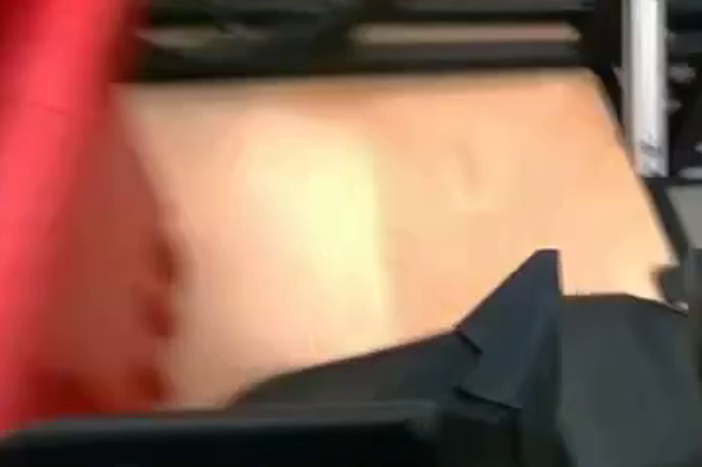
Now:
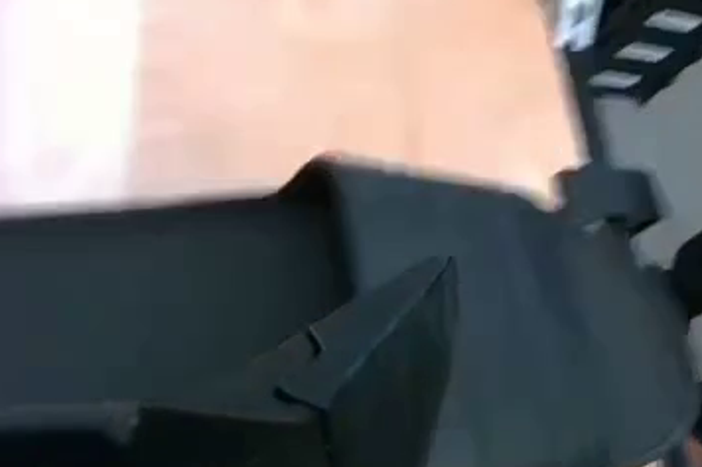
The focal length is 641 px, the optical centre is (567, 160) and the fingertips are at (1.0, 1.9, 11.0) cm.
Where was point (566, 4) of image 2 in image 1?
[638, 142]
